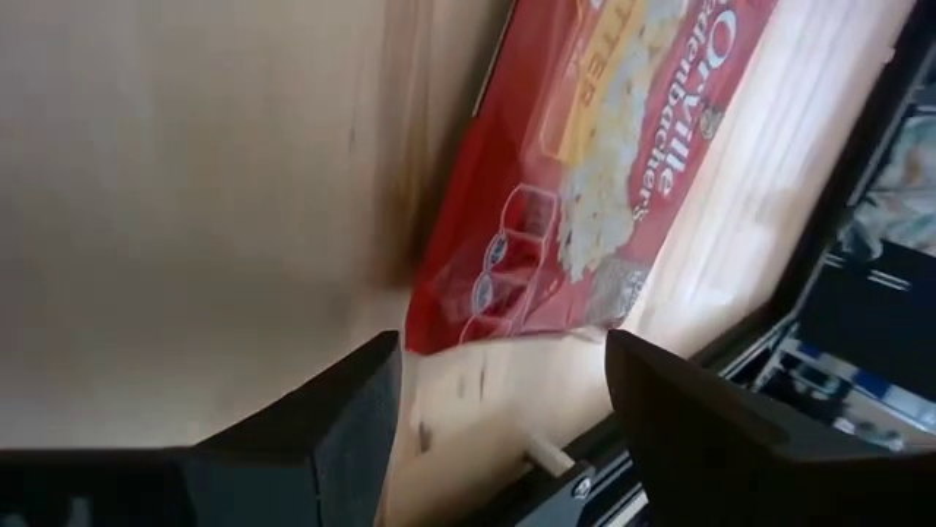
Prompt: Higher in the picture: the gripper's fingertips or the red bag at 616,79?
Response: the red bag at 616,79

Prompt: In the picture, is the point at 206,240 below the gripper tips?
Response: no

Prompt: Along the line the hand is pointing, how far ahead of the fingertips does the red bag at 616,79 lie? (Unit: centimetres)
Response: around 1.9 centimetres

